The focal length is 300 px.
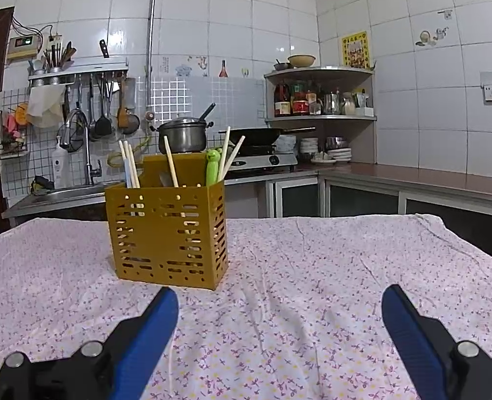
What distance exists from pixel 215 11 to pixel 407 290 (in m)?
2.040

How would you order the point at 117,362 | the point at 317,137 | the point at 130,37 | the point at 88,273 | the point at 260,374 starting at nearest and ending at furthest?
1. the point at 117,362
2. the point at 260,374
3. the point at 88,273
4. the point at 130,37
5. the point at 317,137

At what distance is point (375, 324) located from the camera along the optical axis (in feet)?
0.857

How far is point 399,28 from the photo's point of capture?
1.516 m

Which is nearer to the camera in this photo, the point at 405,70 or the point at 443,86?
the point at 443,86

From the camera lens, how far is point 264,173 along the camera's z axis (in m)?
1.470

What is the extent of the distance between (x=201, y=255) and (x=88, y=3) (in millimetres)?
1851

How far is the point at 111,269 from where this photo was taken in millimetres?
424

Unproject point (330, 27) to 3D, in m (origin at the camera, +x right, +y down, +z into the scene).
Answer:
(0.640, -1.384, 2.039)

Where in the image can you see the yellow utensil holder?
(168, 233)

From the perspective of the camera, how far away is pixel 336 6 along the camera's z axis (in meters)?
1.932

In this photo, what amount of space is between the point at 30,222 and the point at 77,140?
916mm

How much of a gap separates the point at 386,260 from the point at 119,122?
5.015ft

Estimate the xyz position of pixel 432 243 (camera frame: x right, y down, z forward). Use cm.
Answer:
(32.6, 7.5, 45.0)

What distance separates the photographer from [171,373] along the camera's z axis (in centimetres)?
21.7

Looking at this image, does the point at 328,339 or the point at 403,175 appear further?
the point at 403,175

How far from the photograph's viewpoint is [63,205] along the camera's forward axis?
1.004m

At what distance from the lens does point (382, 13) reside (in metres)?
1.593
